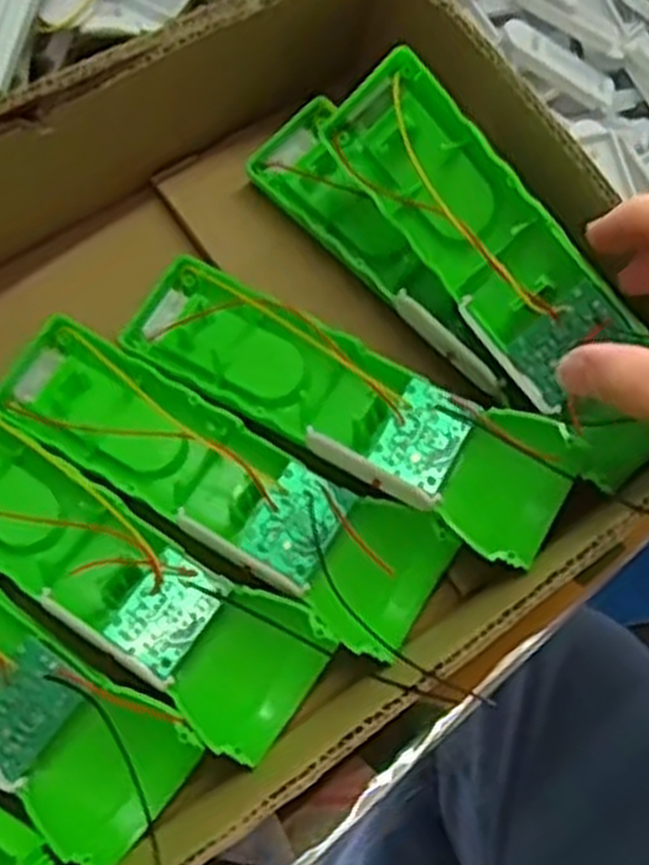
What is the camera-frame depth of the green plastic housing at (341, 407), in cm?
34.1
